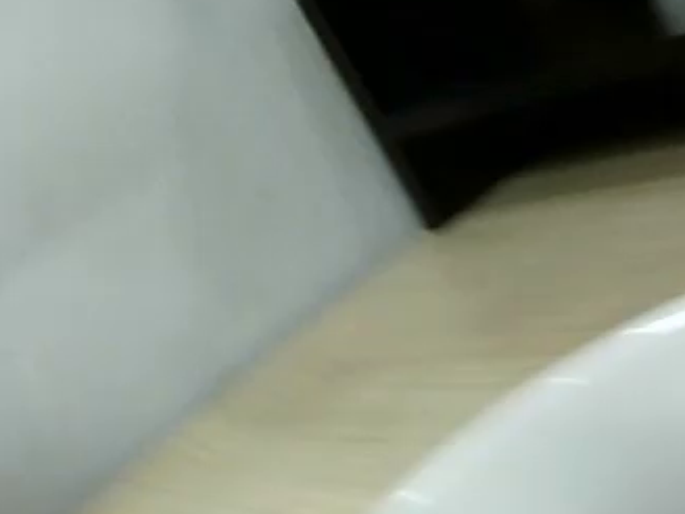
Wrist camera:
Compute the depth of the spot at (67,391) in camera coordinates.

roughly 0.385 m

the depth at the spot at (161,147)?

roughly 0.416 m

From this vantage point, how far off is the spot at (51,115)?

roughly 0.398 m

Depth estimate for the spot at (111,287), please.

roughly 0.399 m

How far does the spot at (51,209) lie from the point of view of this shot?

roughly 0.393 m

